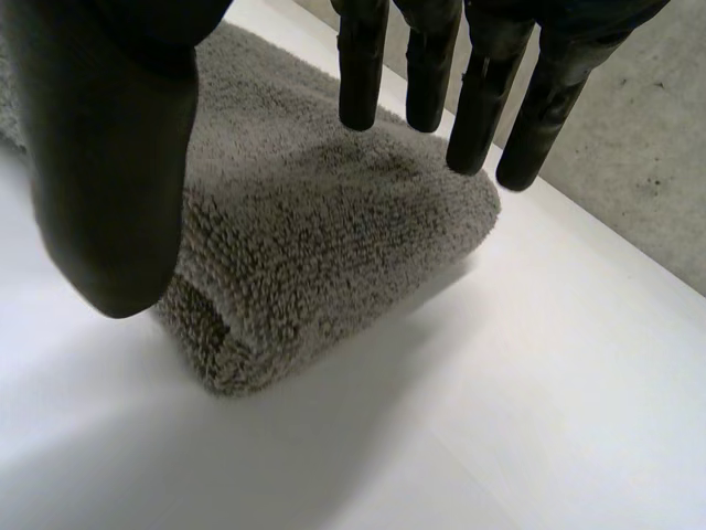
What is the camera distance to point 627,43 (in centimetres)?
53.1

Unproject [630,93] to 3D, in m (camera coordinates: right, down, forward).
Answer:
(0.352, -0.210, 0.539)

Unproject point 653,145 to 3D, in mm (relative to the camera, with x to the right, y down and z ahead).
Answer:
(379, -145, 536)

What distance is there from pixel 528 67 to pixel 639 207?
9.44 inches

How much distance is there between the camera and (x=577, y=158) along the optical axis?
59.0 cm

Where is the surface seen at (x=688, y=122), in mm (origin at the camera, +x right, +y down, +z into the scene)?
(404, -166, 512)

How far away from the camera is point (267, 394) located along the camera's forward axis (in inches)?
7.76

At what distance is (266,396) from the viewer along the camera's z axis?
196mm

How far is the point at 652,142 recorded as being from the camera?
1.759 feet

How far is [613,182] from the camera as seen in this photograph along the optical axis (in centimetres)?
57.0

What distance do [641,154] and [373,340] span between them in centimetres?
49.7

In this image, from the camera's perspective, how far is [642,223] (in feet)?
1.835

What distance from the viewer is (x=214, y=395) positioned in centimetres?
18.7

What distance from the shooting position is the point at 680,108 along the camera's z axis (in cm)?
51.3
